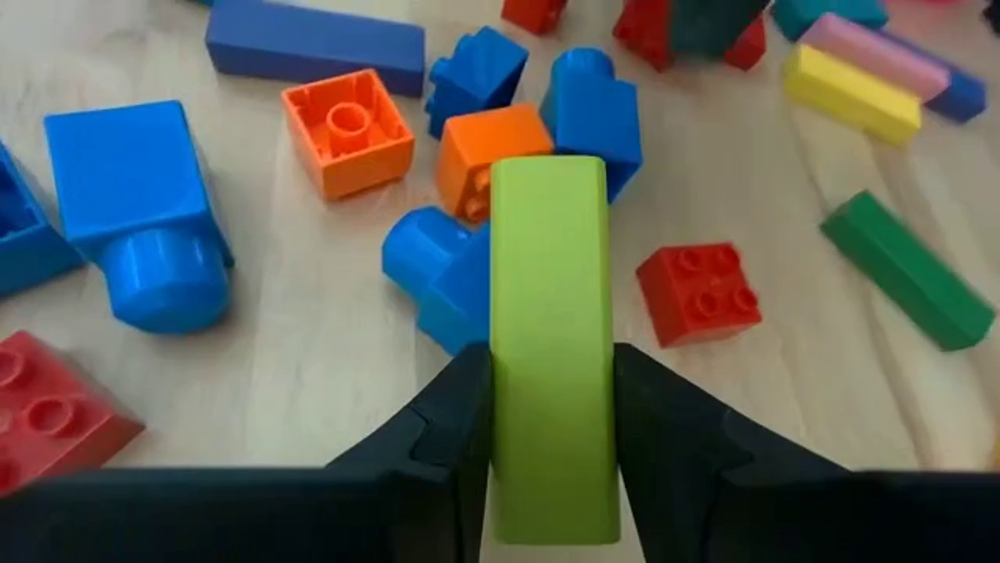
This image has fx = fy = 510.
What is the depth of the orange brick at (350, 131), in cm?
16.4
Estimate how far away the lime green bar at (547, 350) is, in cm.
9.9
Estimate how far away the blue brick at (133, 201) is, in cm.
13.3
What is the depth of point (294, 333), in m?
0.15
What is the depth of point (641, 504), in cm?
8.6
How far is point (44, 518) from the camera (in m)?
0.04
